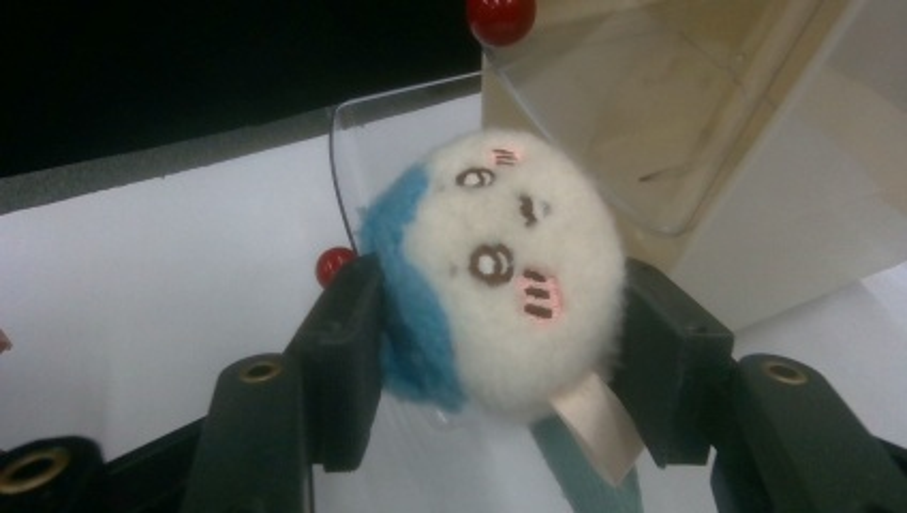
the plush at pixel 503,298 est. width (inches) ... 1.7
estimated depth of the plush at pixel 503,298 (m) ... 0.072
